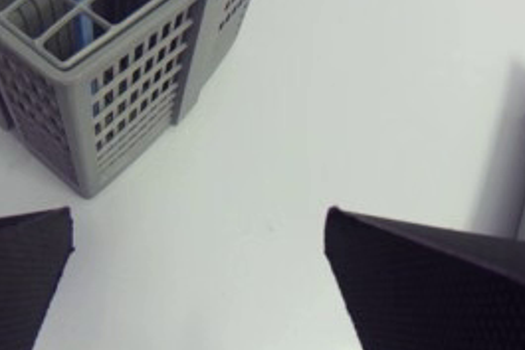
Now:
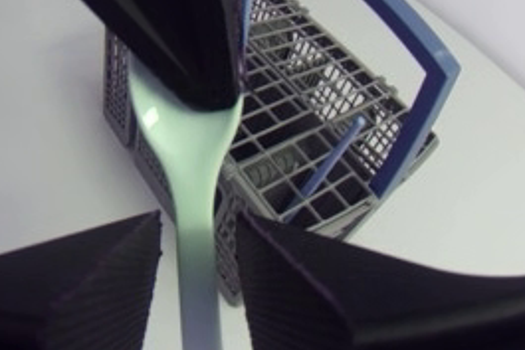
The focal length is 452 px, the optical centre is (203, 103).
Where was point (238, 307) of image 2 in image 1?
[90, 194]
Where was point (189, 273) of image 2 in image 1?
moved
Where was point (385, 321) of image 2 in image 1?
on the gripper
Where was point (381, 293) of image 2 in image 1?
on the gripper
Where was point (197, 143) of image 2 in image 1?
moved
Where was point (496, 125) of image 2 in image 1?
out of view
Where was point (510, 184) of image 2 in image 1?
out of view
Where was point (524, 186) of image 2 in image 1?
out of view
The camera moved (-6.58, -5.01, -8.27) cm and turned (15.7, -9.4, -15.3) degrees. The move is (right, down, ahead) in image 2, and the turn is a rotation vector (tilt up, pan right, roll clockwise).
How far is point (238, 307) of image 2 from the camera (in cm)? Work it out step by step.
In image 1: (90, 194)
Lens distortion: too large to triangulate
Depth ≈ 29.5 cm
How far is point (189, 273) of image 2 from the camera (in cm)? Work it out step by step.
In image 1: it moved, so can't triangulate
Depth ≈ 10.2 cm
